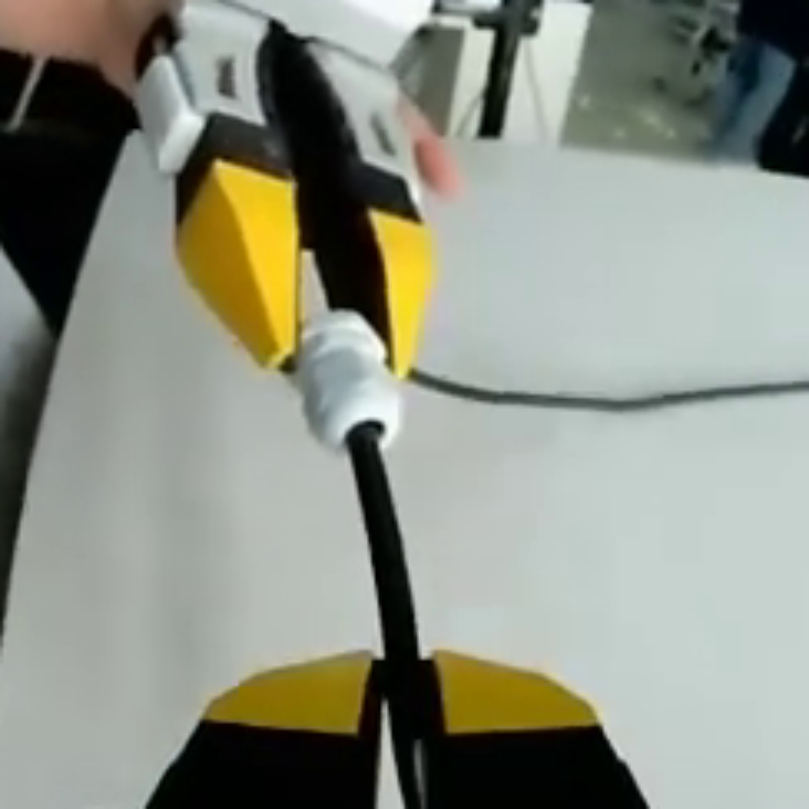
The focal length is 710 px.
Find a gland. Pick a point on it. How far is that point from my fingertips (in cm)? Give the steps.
Where the fingertips would meet: at (391, 640), depth ≈ 12.5 cm
Gland: at (339, 376), depth ≈ 15.0 cm
Forward = object depth − fingertip depth = 15.0 − 12.5 = 2.5 cm
Right of the fingertips ≈ -1.0 cm
Down from the fingertips ≈ -4.9 cm
Straight-line distance = √(forward² + right² + down²) = √(2.5² + (-1.0)² + (-4.9)²) = 5.6 cm
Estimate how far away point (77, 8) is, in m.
0.30
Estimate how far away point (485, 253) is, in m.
0.49
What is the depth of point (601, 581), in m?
0.27
